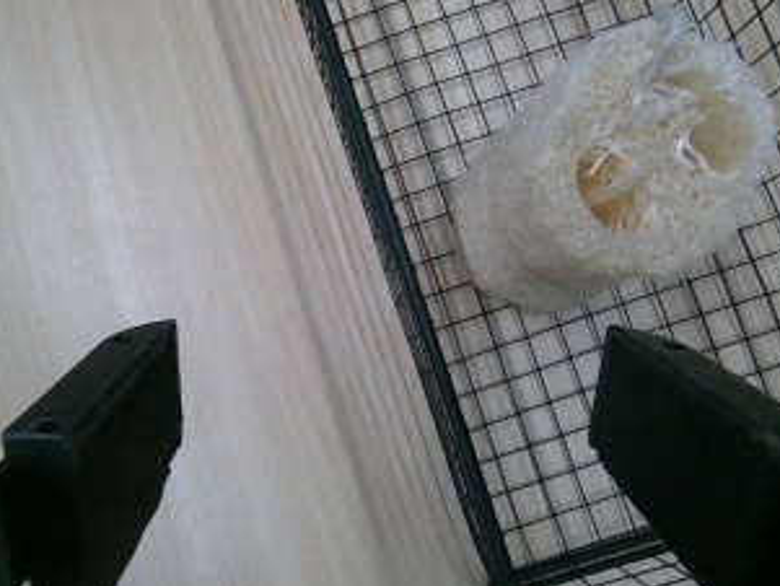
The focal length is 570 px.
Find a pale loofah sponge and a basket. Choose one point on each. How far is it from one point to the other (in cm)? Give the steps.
Pale loofah sponge: pixel (605, 187), depth ≈ 14.1 cm
Basket: pixel (436, 66), depth ≈ 22.6 cm
Gap across the image ≈ 7.3 cm
Depth gap = 22.6 - 14.1 = 8.5 cm
Straight-line distance = √(gap across the image² + depth gap²) = √(7.3² + 8.5²) = 11.2 cm
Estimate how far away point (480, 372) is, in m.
0.21
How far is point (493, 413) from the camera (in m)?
0.21
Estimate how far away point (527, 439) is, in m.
0.21
